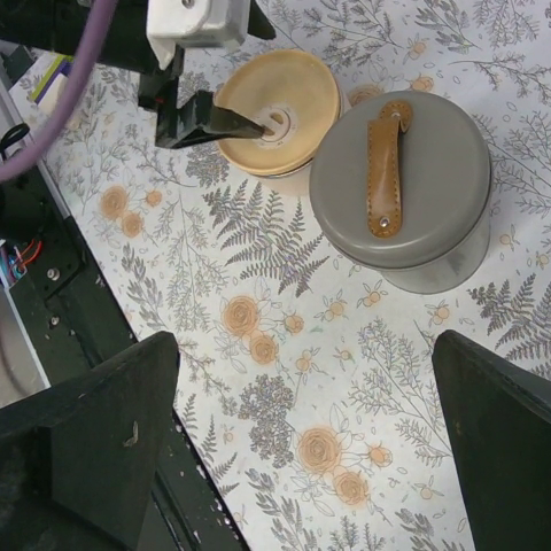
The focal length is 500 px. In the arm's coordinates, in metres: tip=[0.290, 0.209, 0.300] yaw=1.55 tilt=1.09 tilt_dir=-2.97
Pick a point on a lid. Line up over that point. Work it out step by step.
Lid: pixel (443, 157)
Spot straight below the gripper: (430, 360)
Gap right in the picture ≈ 0.034 m
Gap up in the picture ≈ 0.108 m
Picture right, in the arm's axes = (cos(yaw), sin(yaw)) = (cos(1.55), sin(1.55)) = (0.021, 1.000)
Picture up, in the arm's axes = (-sin(yaw), cos(yaw)) = (-1.000, 0.021)
Move = gap right · picture right + gap up · picture up = 0.034 · (0.021, 1.000) + 0.108 · (-1.000, 0.021) = (-0.107, 0.036) m
Goal = tip + move = (0.290, 0.209) + (-0.107, 0.036) = (0.183, 0.245) m
Length of the move = √((-0.107)² + 0.036²) = 0.113 m
Lined up before the move (within 0.02 m)? 0.113 ≥ 0.02, so no
